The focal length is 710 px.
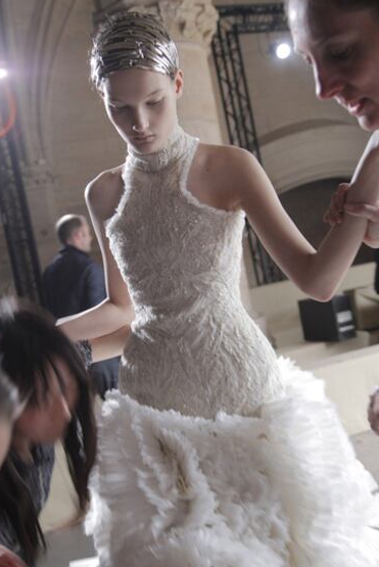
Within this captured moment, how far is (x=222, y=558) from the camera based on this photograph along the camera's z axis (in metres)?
1.54

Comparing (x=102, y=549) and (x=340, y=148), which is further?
(x=340, y=148)

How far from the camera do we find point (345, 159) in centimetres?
1516

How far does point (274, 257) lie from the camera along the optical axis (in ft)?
5.89

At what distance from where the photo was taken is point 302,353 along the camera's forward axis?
8.26m

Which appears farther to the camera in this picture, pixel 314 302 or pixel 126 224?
pixel 314 302

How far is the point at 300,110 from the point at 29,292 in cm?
677

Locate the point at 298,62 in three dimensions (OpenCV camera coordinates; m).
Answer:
(2.21, -4.47, 14.39)

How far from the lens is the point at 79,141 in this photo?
12.1 meters

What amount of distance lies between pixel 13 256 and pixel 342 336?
5867 millimetres

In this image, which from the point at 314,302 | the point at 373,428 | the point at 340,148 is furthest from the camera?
the point at 340,148

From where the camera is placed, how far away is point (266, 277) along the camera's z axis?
1198cm

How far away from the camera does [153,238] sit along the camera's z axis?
1882mm

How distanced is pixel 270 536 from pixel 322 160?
45.5ft

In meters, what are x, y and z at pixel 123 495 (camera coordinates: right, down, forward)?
(-0.17, 0.53, 1.75)

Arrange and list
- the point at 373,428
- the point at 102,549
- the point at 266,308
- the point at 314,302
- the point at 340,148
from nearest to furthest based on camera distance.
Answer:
the point at 373,428, the point at 102,549, the point at 314,302, the point at 266,308, the point at 340,148

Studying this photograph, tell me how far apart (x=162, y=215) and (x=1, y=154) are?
1059cm

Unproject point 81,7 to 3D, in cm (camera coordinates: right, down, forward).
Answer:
(-178, -452, 1163)

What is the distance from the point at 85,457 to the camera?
5.87 ft

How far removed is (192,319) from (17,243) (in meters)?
10.5

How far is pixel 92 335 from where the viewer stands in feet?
7.02

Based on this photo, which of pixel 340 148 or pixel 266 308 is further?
pixel 340 148

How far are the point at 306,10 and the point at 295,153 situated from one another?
1379cm
